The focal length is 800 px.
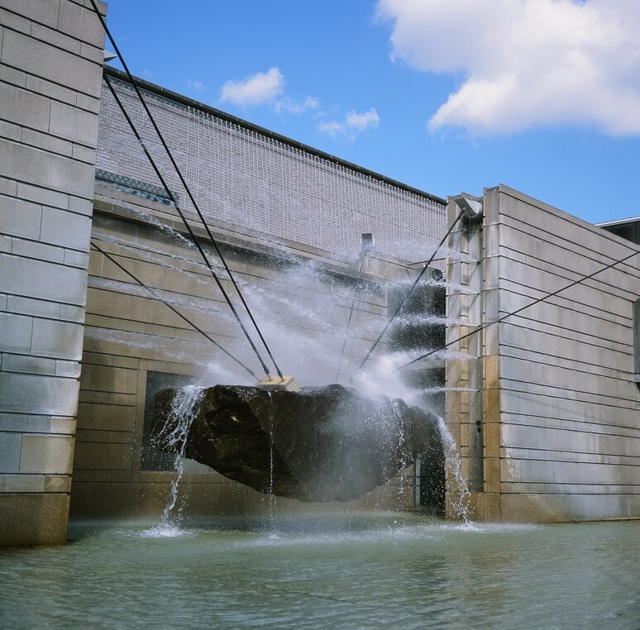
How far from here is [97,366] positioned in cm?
1410

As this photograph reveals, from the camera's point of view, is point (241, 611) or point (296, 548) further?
point (296, 548)

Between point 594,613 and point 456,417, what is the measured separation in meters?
9.70

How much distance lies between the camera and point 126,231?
14.6 meters

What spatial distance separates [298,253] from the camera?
1769cm

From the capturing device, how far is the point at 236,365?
16391 millimetres

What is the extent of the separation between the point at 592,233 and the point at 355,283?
5.53m

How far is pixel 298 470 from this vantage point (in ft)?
34.1

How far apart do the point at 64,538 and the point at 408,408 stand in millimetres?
4983

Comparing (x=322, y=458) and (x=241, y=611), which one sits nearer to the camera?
(x=241, y=611)

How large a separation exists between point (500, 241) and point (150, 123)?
7.06 m

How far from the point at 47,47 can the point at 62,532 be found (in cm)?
564

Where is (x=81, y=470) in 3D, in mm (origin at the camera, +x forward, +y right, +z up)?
(13711, -4106, -2668)

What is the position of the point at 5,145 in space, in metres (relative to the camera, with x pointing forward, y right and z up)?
(8.90, -3.51, 1.89)

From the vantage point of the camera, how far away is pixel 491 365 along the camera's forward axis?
47.8 ft

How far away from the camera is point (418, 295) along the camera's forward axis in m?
20.9

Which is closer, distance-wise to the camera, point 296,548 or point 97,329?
point 296,548

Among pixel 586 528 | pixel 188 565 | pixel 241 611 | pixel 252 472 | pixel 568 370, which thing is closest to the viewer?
pixel 241 611

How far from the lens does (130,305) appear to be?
48.2 ft

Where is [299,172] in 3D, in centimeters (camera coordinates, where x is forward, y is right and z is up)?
(1811, -46, 324)

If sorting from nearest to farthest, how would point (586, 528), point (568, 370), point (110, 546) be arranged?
1. point (110, 546)
2. point (586, 528)
3. point (568, 370)

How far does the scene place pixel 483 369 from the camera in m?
14.7

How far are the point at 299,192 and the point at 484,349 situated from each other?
19.4ft
